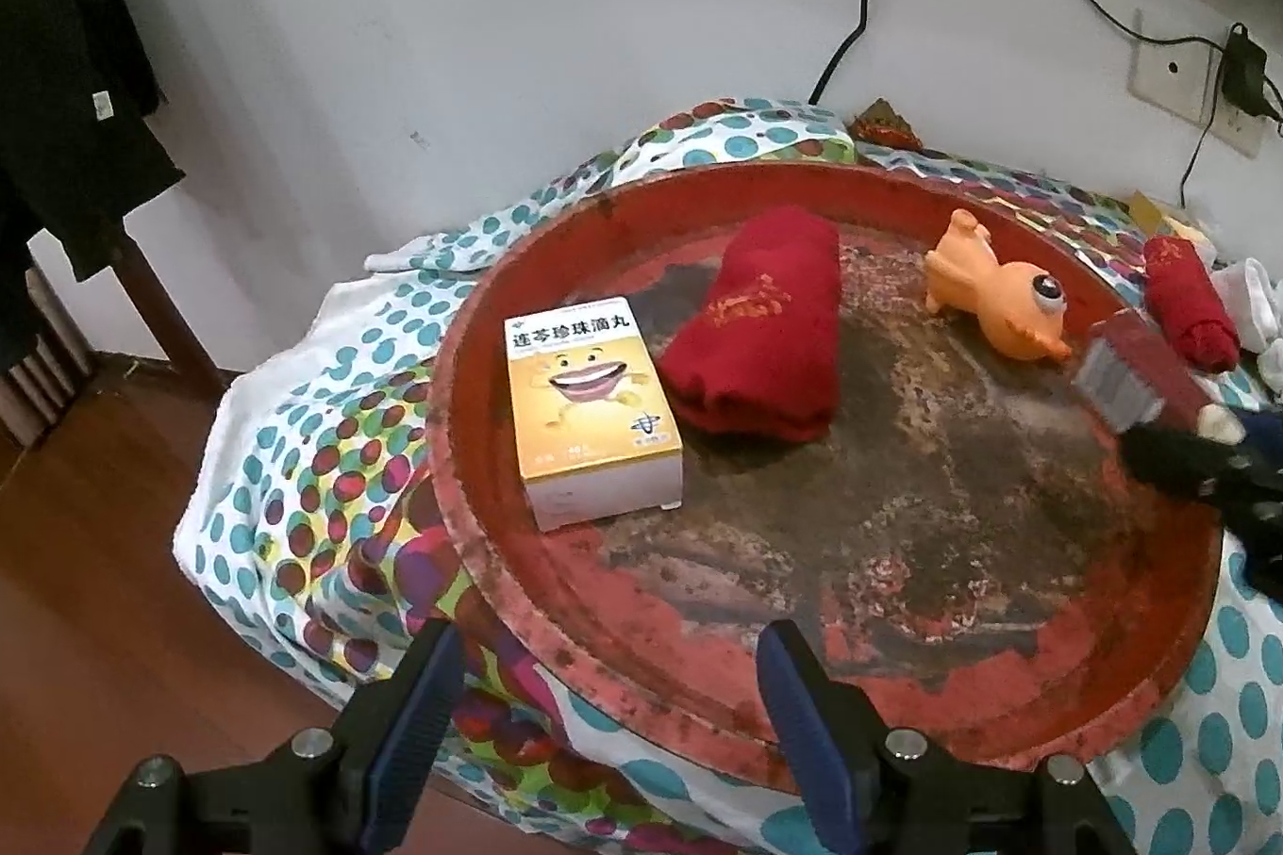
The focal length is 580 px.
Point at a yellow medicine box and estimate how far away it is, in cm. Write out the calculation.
Position in the image: (594, 427)
Endpoints: (515, 425), (665, 398)
Apparent size = sqrt((665 - 515)^2 + (425 - 398)^2) = 152 px
True size ≈ 5.0 cm
Depth = focal length * true size / apparent size = 580 * 5.0 / 152 = 19.1 cm
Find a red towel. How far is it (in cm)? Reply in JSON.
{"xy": [757, 363], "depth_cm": 17.8}
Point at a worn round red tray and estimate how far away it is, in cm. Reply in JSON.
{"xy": [966, 554], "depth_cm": 16.8}
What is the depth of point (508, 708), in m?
0.22
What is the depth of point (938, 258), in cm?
21.8
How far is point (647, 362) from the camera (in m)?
0.20
